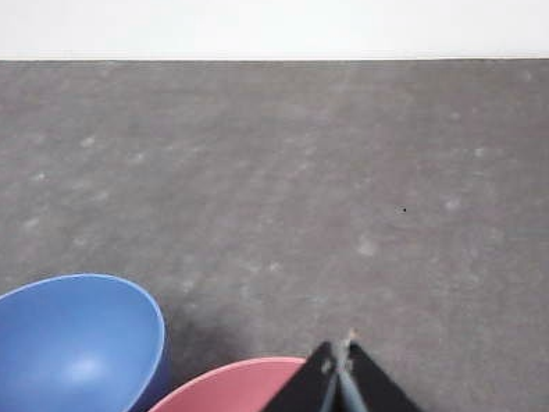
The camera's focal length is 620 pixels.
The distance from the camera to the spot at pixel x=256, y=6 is 793 mm.
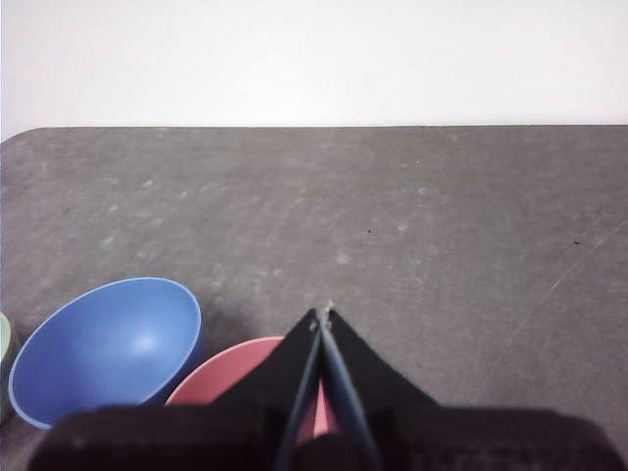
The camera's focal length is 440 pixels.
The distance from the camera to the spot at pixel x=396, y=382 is 88 mm.
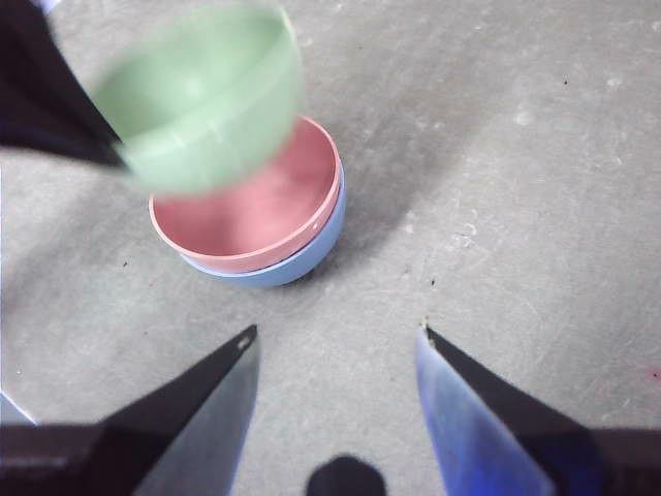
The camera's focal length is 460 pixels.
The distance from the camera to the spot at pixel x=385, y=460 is 323 mm.
